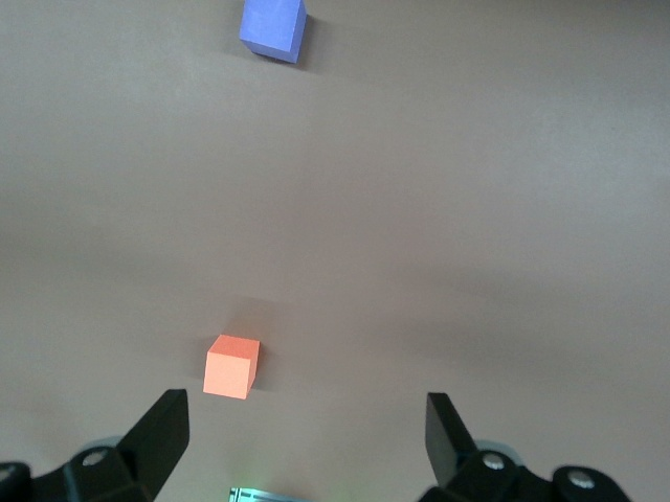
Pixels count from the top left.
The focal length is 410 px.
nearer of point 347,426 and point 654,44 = point 654,44
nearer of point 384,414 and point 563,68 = point 563,68
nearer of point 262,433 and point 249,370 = point 249,370
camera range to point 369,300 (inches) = 23.2
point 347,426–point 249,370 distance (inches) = 7.6
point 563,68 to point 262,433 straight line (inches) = 26.7
